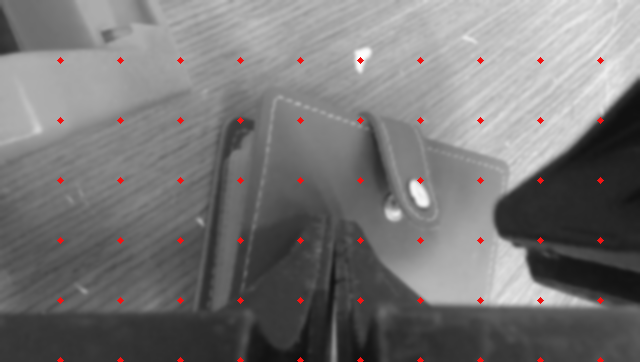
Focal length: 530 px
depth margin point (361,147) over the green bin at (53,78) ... 95 mm
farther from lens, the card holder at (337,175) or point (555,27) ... point (555,27)
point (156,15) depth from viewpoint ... 112 mm
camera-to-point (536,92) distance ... 258 mm
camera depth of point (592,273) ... 142 mm
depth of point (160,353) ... 33 mm
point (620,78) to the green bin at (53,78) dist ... 338 mm
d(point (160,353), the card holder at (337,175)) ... 121 mm
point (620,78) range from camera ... 317 mm
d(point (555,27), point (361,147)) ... 175 mm
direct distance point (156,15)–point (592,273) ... 128 mm
